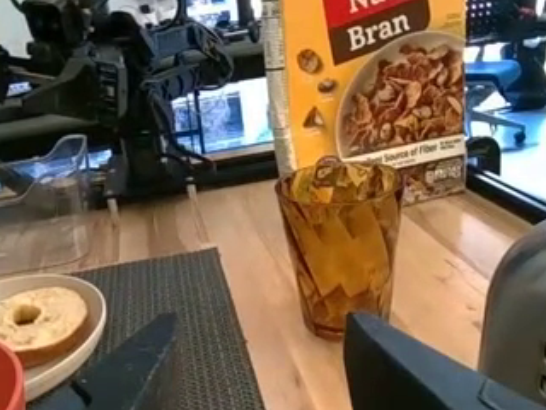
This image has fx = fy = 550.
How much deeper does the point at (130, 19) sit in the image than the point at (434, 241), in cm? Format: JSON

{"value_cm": 10}

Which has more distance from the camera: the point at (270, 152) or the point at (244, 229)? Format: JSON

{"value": "point at (270, 152)"}

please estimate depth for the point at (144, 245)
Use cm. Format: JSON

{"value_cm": 61}

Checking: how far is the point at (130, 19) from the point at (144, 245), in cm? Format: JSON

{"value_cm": 27}

